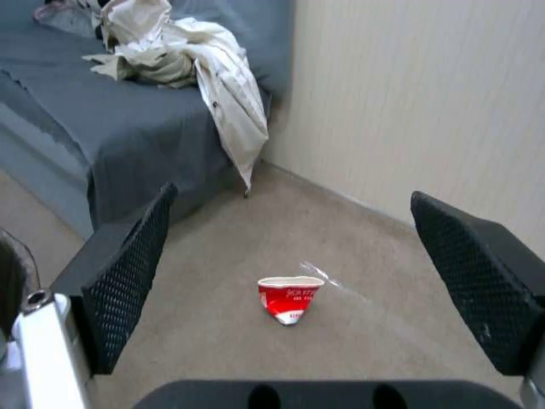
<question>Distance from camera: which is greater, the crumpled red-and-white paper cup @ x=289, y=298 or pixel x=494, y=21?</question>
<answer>pixel x=494, y=21</answer>
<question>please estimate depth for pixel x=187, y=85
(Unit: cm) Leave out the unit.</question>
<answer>91.1</answer>
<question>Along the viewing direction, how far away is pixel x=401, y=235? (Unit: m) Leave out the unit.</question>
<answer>1.010</answer>
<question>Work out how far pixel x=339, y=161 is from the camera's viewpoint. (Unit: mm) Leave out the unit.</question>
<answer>1130</answer>
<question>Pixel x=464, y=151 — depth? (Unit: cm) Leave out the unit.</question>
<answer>91.4</answer>
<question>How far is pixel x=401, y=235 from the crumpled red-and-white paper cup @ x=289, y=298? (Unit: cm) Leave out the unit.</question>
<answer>56.1</answer>
